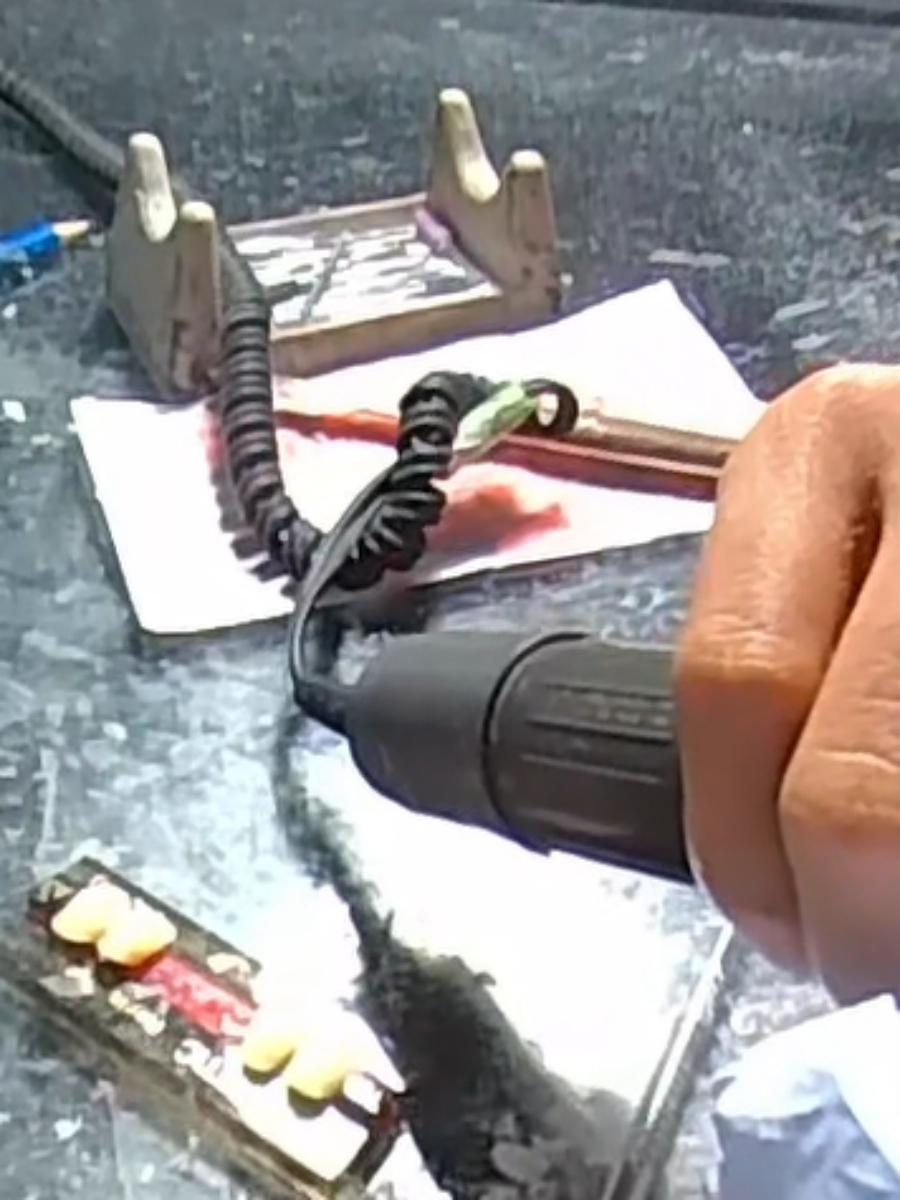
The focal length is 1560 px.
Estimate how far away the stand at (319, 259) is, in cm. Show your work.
Edge pixels: (106, 274), (555, 209)
Actual size ≈ 10.9 cm
Size in the image = √((555 - 106)² + (274 - 209)²) = 454 px
Depth = focal length × actual size / size in the image = 1560 × 10.9 / 454 = 37.5 cm
